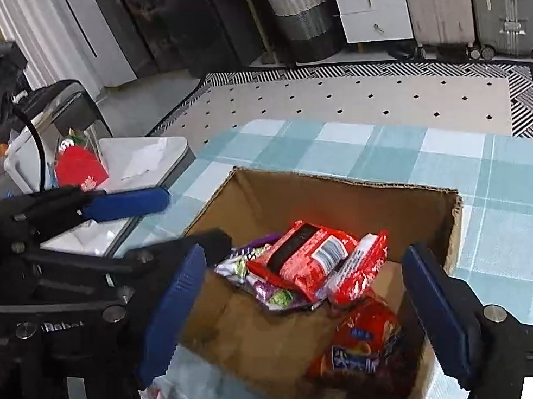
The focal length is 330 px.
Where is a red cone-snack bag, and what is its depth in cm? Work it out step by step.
Pixel: (308, 253)
Edge pixels: (278, 286), (321, 227)
Apparent size = √((321 - 278)² + (286 - 227)²) = 73 px
Real size ≈ 5.6 cm
Distance from the camera = focal length × real size / apparent size = 330 × 5.6 / 73 = 25.3 cm
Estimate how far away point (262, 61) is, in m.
2.067
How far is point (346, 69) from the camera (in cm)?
163.4
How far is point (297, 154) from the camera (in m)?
0.454
